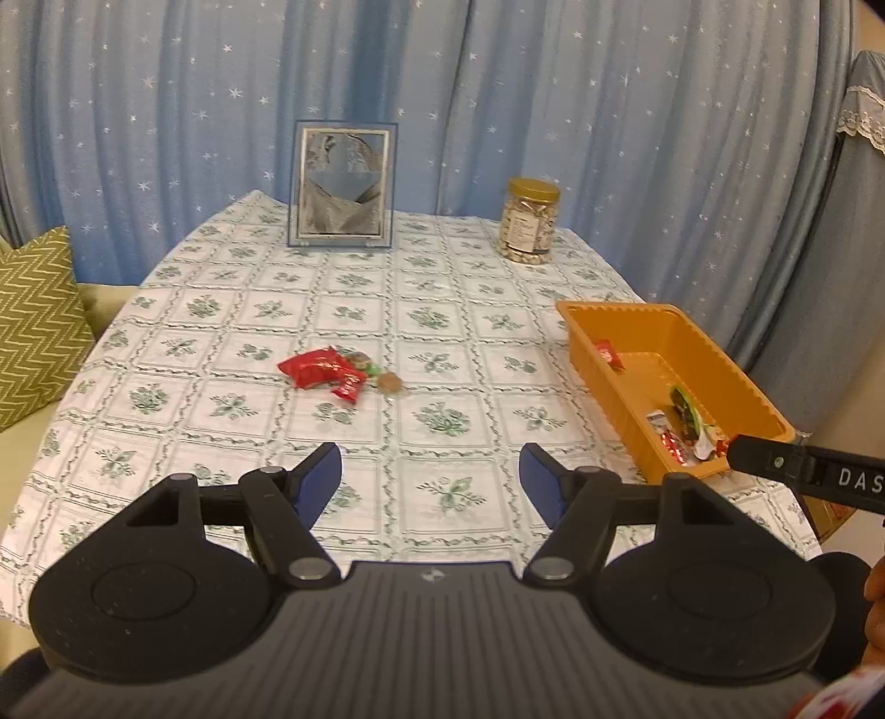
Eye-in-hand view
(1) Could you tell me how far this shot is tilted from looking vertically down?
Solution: 52 deg.
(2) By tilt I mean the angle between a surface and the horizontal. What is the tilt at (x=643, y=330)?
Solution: 72 deg.
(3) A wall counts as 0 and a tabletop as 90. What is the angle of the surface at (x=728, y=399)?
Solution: 13 deg.
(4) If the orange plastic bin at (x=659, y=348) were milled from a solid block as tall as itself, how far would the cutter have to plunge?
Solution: 66 mm.
